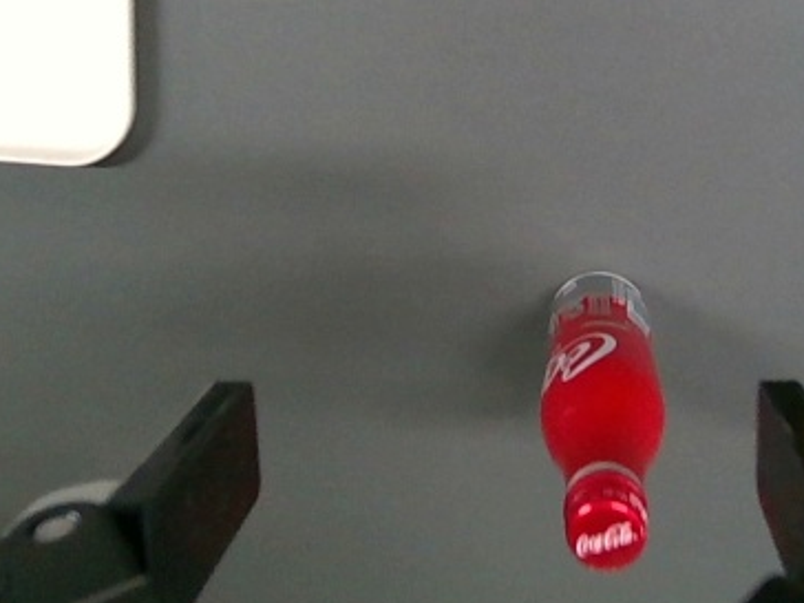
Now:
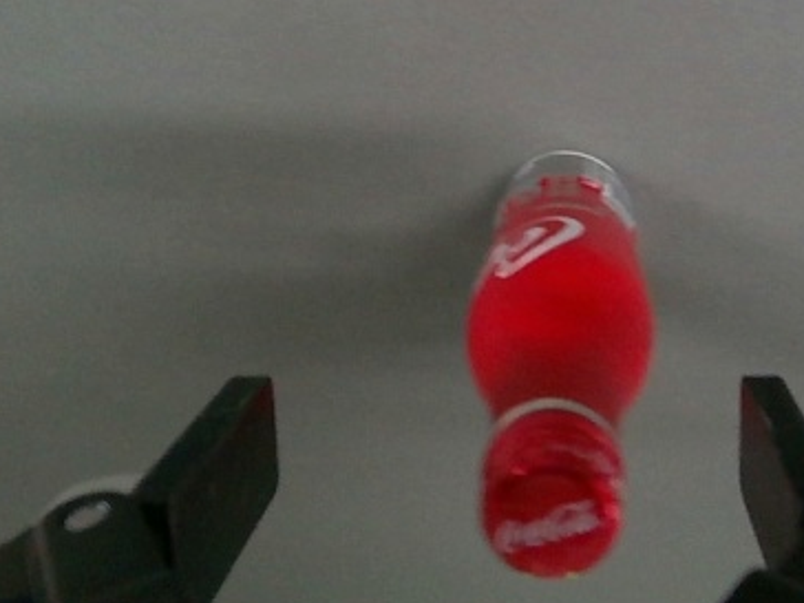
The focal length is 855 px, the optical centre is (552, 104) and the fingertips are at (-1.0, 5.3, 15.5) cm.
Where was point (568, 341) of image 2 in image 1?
[610, 422]
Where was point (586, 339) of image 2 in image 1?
[621, 420]
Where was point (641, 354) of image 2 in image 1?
[657, 427]
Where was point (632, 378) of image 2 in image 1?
[652, 444]
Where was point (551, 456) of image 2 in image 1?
[604, 497]
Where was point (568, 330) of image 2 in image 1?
[609, 415]
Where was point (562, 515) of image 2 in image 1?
[613, 532]
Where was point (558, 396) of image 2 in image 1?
[606, 460]
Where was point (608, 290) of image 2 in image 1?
[634, 385]
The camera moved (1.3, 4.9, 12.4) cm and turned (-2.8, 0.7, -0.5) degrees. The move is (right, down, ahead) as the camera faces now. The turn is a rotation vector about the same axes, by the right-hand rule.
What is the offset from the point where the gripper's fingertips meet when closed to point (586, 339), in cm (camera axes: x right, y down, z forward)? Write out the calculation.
Match in image 1: (621, 420)
Lens distortion: small, but the parallax is too slight for a reliable depth
Depth ≈ 20.1 cm
Right of the camera = (x − centre x) × depth ÷ focal length = (586 − 552) × 20.1 ÷ 855 = 0.8 cm
Down from the camera = (y − centre y) × depth ÷ focal length = (339 − 104) × 20.1 ÷ 855 = 5.5 cm
From the fingertips = (right, down, depth) − fingertips = (0.8, 5.5, 20.1) − (-1.0, 5.3, 15.5) = (1.8, 0.2, 4.6) cm
Between the fingers? no
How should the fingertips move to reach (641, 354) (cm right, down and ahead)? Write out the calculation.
Match in image 1: (657, 427)
Lens distortion: small, but the parallax is too slight for a reliable depth
Depth ≈ 21.4 cm
Right of the camera = (x − centre x) × depth ÷ focal length = (641 − 552) × 21.4 ÷ 855 = 2.2 cm
Down from the camera = (y − centre y) × depth ÷ focal length = (354 − 104) × 21.4 ÷ 855 = 6.3 cm
From the fingertips = (right, down, depth) − fingertips = (2.2, 6.3, 21.4) − (-1.0, 5.3, 15.5) = (3.2, 1.0, 5.9) cm
Between the fingers? no
